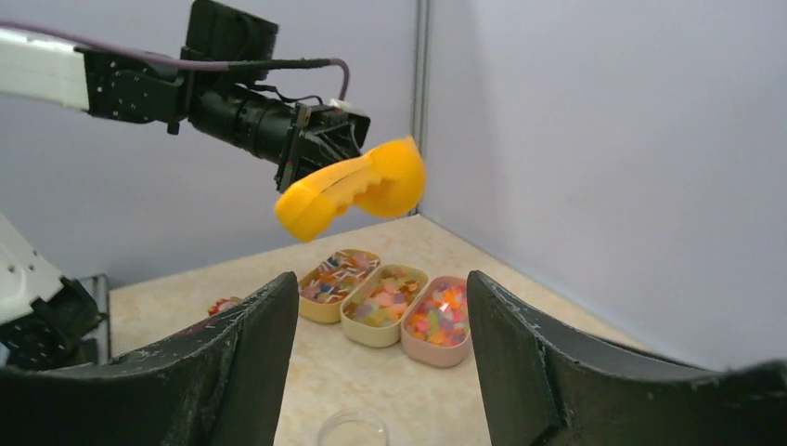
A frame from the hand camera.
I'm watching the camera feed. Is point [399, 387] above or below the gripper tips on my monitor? Below
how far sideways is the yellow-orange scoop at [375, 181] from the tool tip Left: 0.7 centimeters
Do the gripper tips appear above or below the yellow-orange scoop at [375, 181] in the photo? Below
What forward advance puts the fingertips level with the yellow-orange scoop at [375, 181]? 10.4 centimeters
